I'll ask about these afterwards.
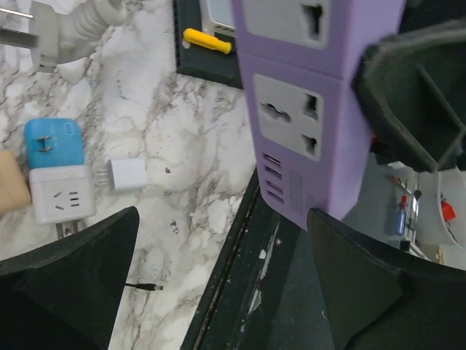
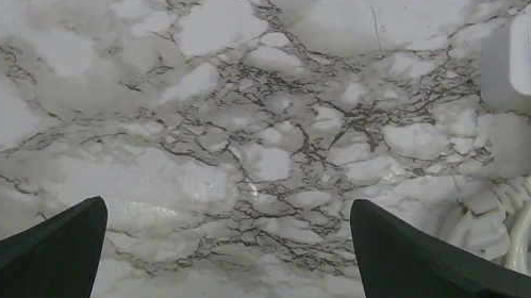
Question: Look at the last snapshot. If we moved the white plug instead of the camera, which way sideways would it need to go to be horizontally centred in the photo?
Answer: Left.

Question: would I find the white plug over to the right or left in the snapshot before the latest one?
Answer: Left.

